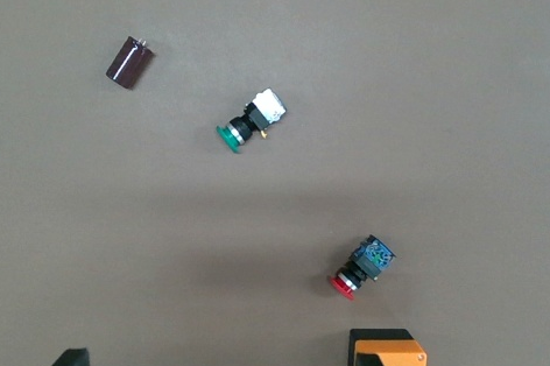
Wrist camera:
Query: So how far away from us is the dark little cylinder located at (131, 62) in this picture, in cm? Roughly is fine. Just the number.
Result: 49
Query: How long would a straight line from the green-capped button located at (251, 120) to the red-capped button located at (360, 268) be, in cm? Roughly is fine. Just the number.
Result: 22
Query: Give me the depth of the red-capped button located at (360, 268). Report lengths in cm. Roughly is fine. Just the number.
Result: 54
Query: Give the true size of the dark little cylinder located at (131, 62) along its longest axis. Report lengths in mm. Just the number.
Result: 52
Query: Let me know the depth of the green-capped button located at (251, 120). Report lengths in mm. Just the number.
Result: 508
